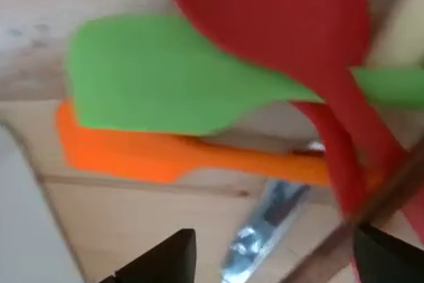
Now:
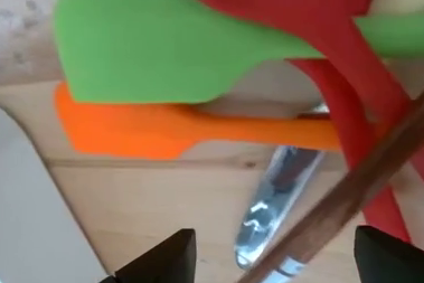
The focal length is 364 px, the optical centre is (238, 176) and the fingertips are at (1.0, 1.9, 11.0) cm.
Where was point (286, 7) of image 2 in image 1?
[292, 56]
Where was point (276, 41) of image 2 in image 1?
[279, 85]
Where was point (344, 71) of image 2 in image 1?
[341, 117]
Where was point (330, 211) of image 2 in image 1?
[330, 253]
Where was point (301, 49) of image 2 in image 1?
[301, 93]
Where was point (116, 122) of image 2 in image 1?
[116, 144]
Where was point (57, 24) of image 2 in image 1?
[71, 51]
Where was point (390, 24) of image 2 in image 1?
[386, 76]
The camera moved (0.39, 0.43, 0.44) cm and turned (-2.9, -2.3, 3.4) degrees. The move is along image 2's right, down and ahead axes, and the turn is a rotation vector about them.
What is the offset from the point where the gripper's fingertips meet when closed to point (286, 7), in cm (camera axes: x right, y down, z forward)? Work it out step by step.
In image 1: (292, 56)
Lens distortion: small
With the camera's turn undone = (292, 56) rotated by (2.9, 2.3, -3.4) degrees = (300, 31)
Shift in y = 31 − 7 = 24 px
Pixels from centre = 31 − 176 = -145 px
Depth = (focal length × move down − pixels from centre × move ahead) / shift = (364 × 0.43 − (-145) × 0.44) / 24 = (156.52 − (-63.8)) / 24 = 220.32 / 24 = 9.2 cm
Right of the camera = (x − centre x) × depth / focal length = (286 − 238) × 9.2 / 364 = 1.2 cm
Down from the camera = (y − centre y) × depth / focal length = (7 − 176) × 9.2 / 364 = -4.3 cm
Offset = (right, down, depth) − fingertips = (1.2, -4.3, 9.2) − (1.0, 1.9, 11.0) = (0.2, -6.2, -1.8) cm
If I closed now, would that point be between the fingertips? no
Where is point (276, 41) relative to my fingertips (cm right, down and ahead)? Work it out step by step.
In image 1: (279, 85)
Lens distortion: small
With the camera's turn undone = (279, 85) rotated by (2.9, 2.3, -3.4) degrees = (288, 62)
Shift in y = 62 − 41 = 21 px
Pixels from centre = 62 − 176 = -114 px
Depth = (focal length × move down − pixels from centre × move ahead) / shift = (364 × 0.43 − (-114) × 0.44) / 21 = (156.52 − (-50.16)) / 21 = 206.68 / 21 = 9.8 cm
Right of the camera = (x − centre x) × depth / focal length = (276 − 238) × 9.8 / 364 = 1.0 cm
Down from the camera = (y − centre y) × depth / focal length = (41 − 176) × 9.8 / 364 = -3.6 cm
Offset = (right, down, depth) − fingertips = (1.0, -3.6, 9.8) − (1.0, 1.9, 11.0) = (0.0, -5.5, -1.2) cm
If I closed now, would that point be between the fingertips? no
